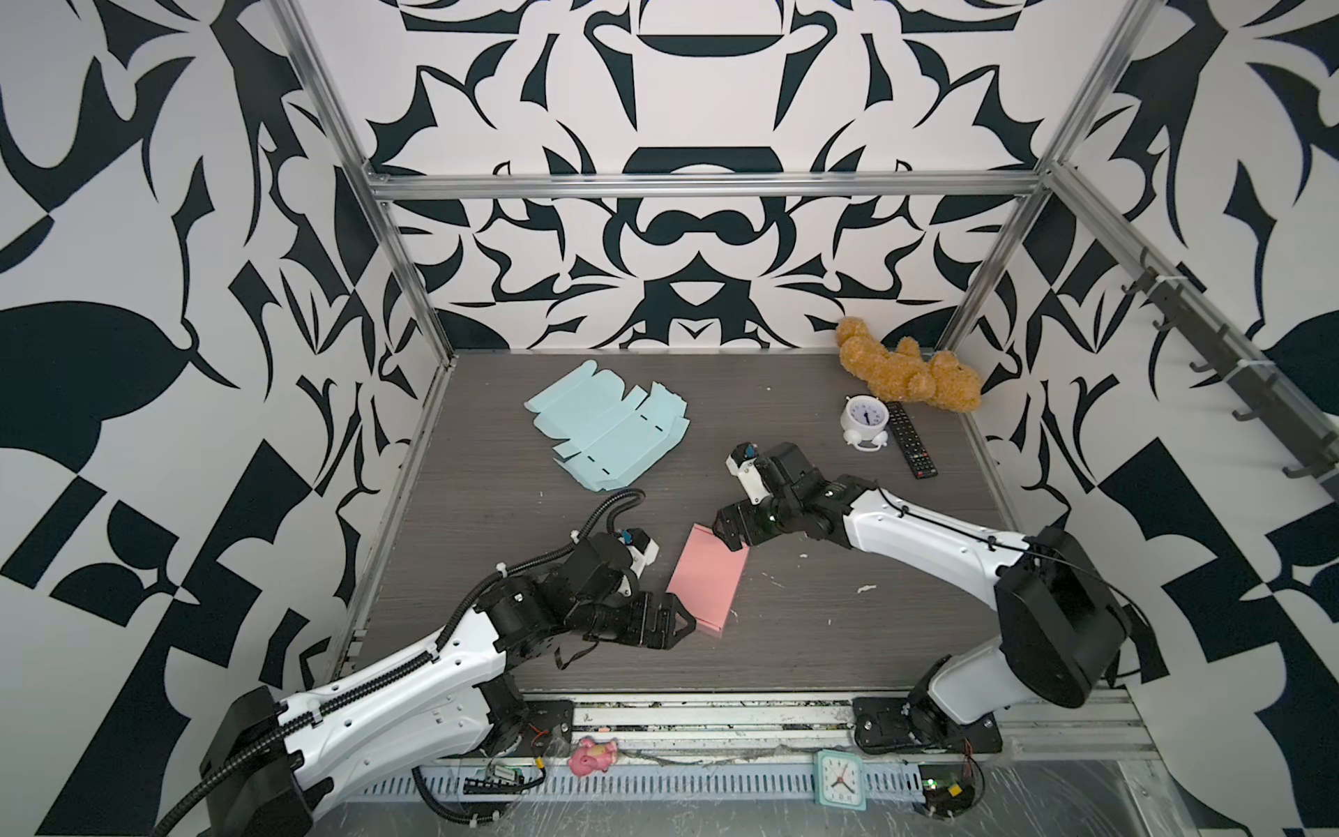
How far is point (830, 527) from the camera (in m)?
0.633
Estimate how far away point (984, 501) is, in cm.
102.0
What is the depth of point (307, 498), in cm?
81.7
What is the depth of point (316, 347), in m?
0.841
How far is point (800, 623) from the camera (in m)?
0.860
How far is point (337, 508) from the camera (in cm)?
89.5
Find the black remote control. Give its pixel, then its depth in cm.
(922, 465), 103.8 cm
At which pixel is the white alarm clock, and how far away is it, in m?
(865, 417), 1.090 m
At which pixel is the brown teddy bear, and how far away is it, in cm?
(903, 372), 108.8 cm
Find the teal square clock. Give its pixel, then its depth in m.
(840, 775), 0.701 m
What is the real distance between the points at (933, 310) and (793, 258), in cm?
36.7
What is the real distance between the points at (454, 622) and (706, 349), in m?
0.887
